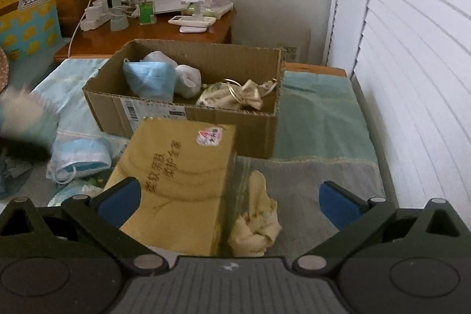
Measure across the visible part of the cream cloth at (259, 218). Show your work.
Real size ≈ 3.3 cm
Edge pixels: (244, 213), (281, 225)
Size in pixels = √((281 - 244)² + (225 - 213)²) = 39 px
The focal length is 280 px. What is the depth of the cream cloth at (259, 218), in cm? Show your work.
Depth = focal length × real size / size in pixels = 280 × 3.3 / 39 = 23.7 cm
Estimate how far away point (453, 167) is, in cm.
16.6
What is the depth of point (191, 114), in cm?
27.1
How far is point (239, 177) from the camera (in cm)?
27.9
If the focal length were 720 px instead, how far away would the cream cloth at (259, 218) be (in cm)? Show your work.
Depth = focal length × real size / size in pixels = 720 × 3.3 / 39 = 60.9 cm
